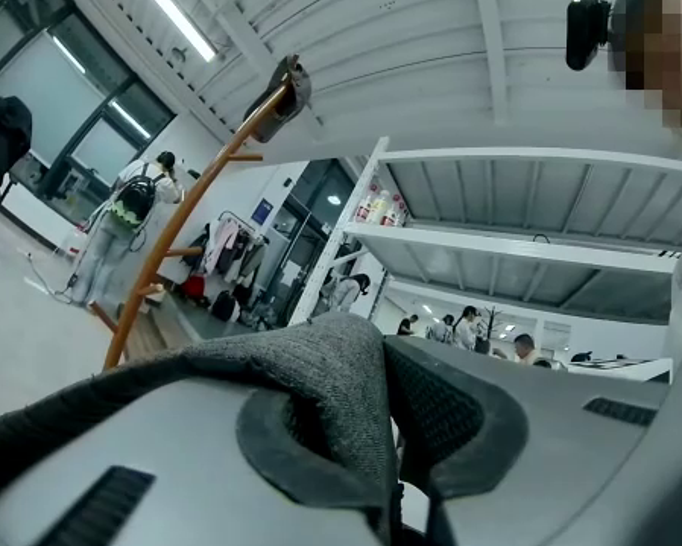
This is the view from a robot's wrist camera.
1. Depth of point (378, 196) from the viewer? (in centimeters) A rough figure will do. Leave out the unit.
95
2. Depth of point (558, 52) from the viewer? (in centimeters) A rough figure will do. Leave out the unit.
64
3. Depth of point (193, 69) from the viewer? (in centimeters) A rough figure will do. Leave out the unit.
211
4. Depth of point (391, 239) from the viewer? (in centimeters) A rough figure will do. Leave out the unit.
83
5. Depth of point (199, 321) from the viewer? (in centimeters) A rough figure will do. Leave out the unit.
292
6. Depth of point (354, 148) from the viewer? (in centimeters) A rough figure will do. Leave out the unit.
222
